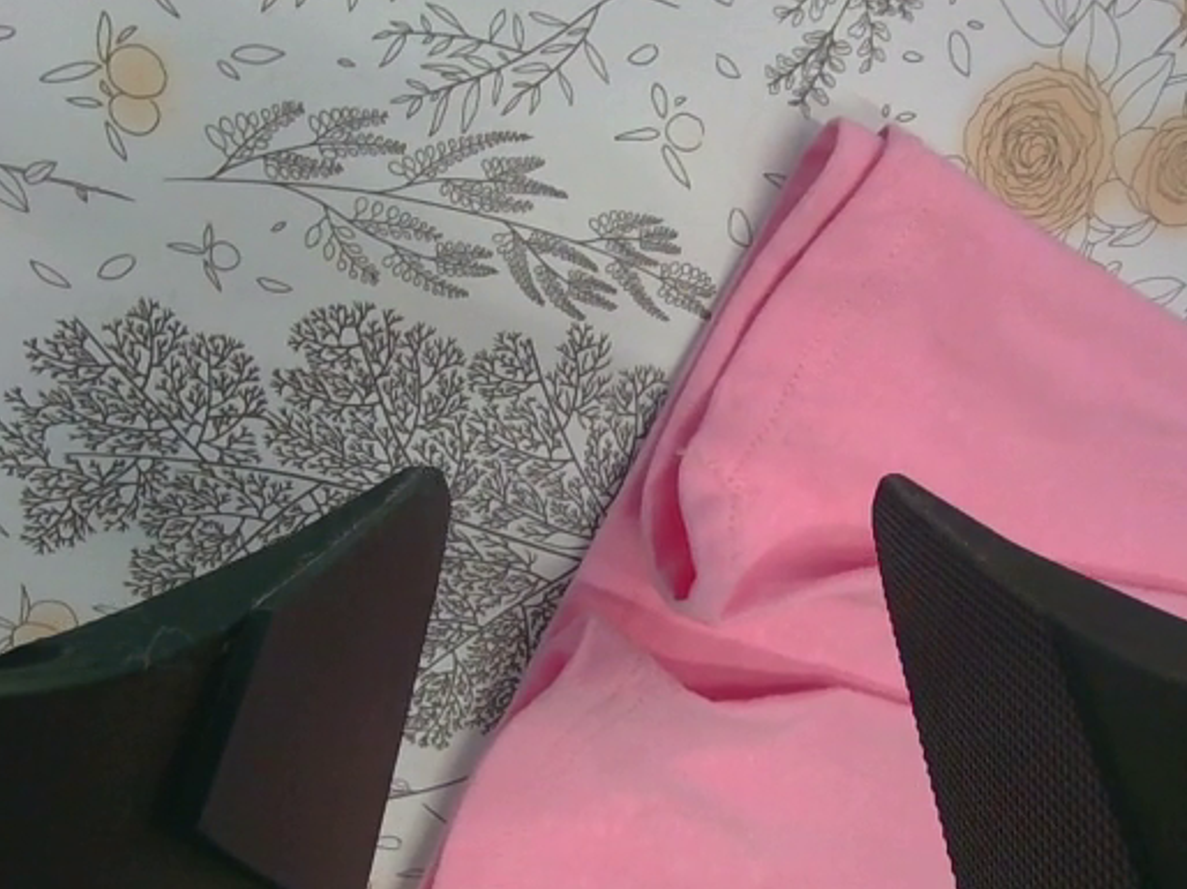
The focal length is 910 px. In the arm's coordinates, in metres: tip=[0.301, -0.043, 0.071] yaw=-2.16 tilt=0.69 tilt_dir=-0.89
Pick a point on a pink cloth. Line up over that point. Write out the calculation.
Pink cloth: at (703, 767)
Where the gripper would land: (596, 409)
Gap right in the image ≈ 0.026 m
Gap up in the image ≈ -0.097 m
Image right, in the arm's axes = (cos(yaw), sin(yaw)) = (cos(-2.16), sin(-2.16)) = (-0.556, -0.831)
Image up, in the arm's axes = (-sin(yaw), cos(yaw)) = (0.831, -0.556)
Move = gap right × image right + gap up × image up = 0.026 × (-0.556, -0.831) + (-0.097) × (0.831, -0.556) = (-0.095, 0.032) m
New position = tip + move = (0.301, -0.043) + (-0.095, 0.032) = (0.206, -0.011) m
Distance to move = √((-0.095)² + 0.032²) = 0.100 m
Lined up already (within 0.02 m)? 0.100 ≥ 0.02, so no
